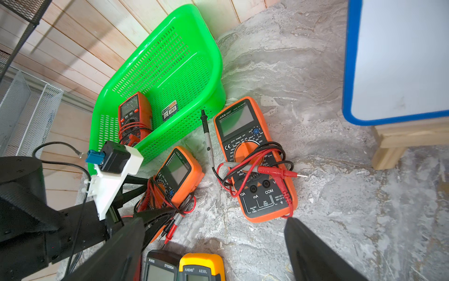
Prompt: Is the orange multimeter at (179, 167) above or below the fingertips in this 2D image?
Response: above

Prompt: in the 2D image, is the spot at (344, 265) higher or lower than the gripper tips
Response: lower

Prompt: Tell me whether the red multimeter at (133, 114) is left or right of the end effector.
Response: left

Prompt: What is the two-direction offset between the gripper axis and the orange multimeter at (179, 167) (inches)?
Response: left 2.6 in; down 3.3 in

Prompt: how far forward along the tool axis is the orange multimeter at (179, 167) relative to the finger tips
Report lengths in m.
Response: approximately 0.170 m

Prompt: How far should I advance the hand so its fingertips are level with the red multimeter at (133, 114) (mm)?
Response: approximately 319 mm

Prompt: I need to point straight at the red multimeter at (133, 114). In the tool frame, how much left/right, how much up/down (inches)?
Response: left 8.3 in; down 1.5 in

